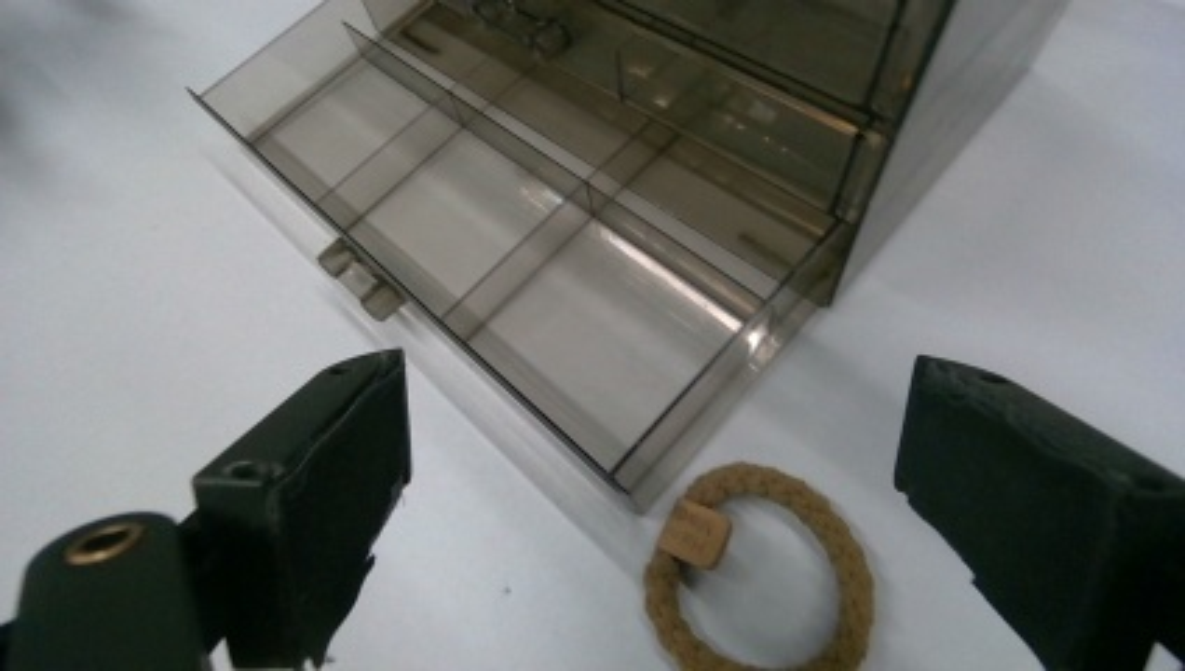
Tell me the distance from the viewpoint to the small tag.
151 mm.

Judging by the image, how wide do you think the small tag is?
15 mm.

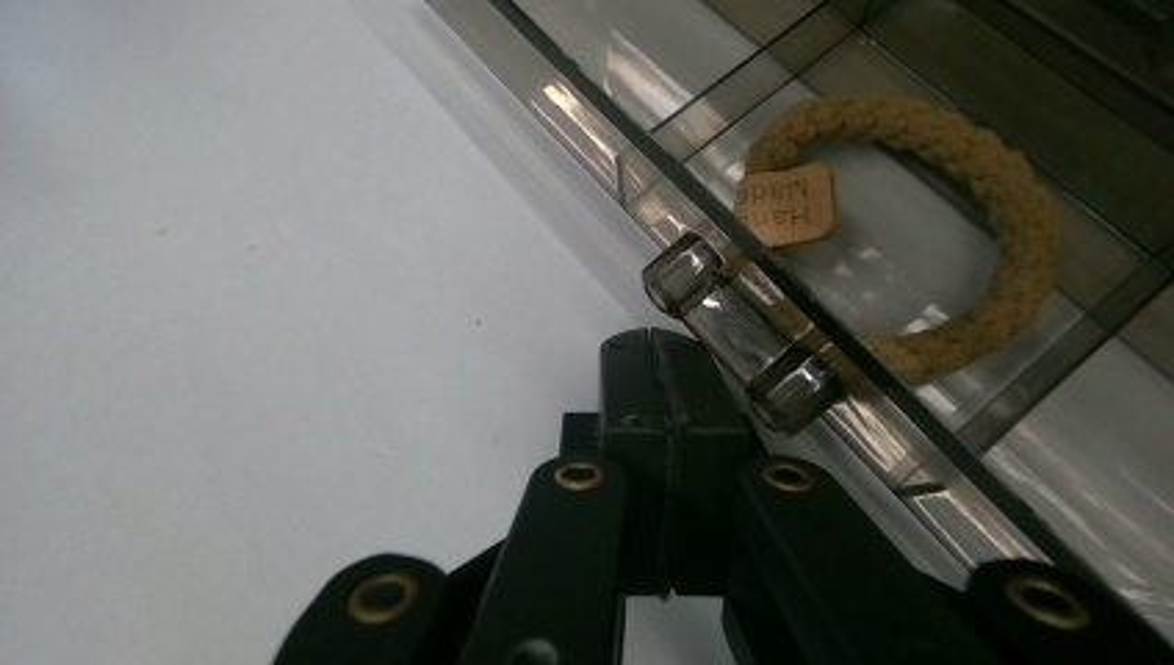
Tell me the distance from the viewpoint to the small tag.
93 mm.

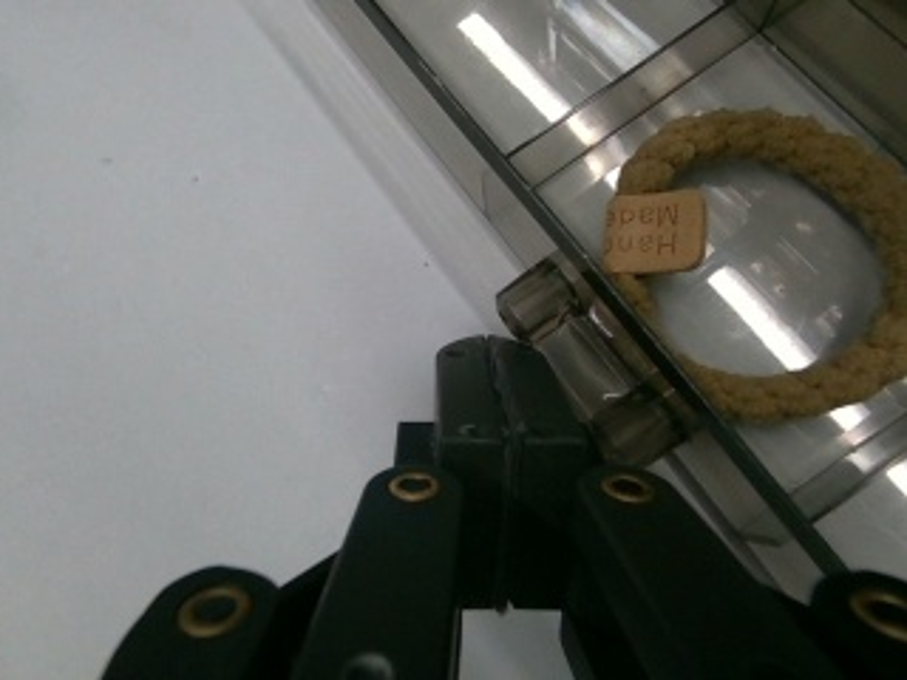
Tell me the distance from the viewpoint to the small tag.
104 mm.

